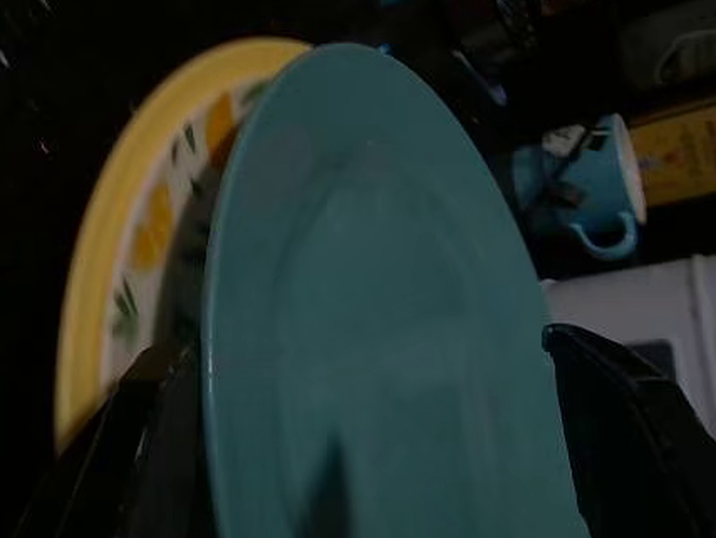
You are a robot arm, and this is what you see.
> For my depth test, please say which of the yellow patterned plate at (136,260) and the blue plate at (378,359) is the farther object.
The blue plate.
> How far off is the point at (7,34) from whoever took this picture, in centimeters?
15.9 centimeters.
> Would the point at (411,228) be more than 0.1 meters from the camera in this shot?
Yes.
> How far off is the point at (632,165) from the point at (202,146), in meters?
0.368 meters.
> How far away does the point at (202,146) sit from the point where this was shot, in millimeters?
155 millimeters.
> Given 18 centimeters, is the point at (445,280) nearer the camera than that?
No.
